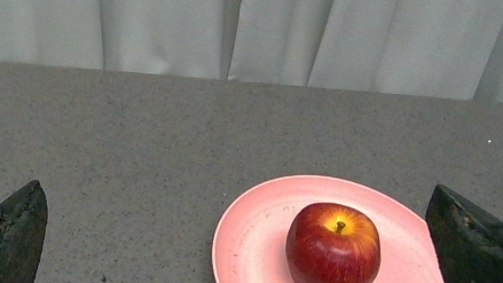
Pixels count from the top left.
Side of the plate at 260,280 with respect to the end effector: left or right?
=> Relative to my fingers, the plate at 260,280 is on my right.
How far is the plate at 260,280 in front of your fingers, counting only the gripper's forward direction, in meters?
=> The along-axis distance from the fingertips to the plate at 260,280 works out to 0.200 m.
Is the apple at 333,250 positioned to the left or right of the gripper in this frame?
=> The apple at 333,250 is positioned to the gripper's right.
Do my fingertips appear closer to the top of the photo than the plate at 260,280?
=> Yes.
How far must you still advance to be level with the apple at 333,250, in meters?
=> Only counting the approach direction, the apple at 333,250 is forward of the fingertip plane by 0.177 m.
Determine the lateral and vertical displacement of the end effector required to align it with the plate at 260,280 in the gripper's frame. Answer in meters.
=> In the tool frame, pointing the fingers straight at the plate at 260,280 calls for a shift of 0.053 m to the right and 0.264 m down.
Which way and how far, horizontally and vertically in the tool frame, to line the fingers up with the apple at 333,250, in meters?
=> Aligning the claw with the apple at 333,250 in the gripper's own frame takes 0.103 m to the right and 0.204 m down.
